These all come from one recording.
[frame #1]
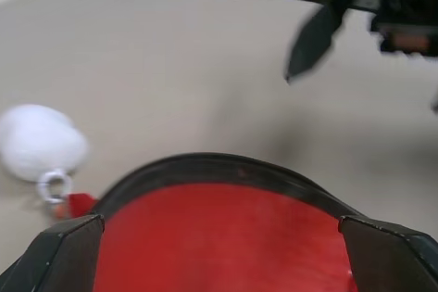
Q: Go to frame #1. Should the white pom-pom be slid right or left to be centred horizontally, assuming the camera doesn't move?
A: right
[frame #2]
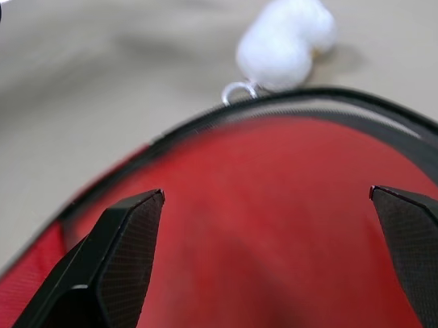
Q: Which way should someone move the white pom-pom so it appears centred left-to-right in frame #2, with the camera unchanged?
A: left
